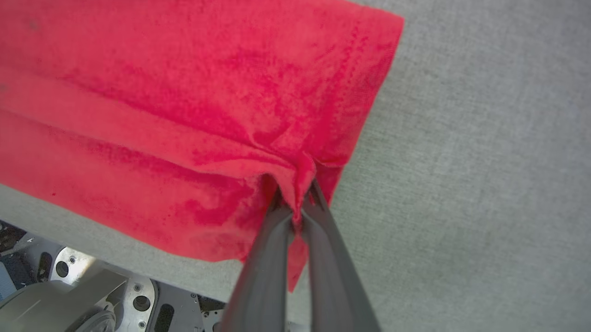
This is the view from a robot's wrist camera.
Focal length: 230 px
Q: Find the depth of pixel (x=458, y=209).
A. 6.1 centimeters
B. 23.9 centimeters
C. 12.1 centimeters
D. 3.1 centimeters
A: C
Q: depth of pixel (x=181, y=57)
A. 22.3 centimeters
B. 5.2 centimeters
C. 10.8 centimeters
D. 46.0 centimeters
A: C
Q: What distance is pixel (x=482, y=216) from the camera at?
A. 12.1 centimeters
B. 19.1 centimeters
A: A
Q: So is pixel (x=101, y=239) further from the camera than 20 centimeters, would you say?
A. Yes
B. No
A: B
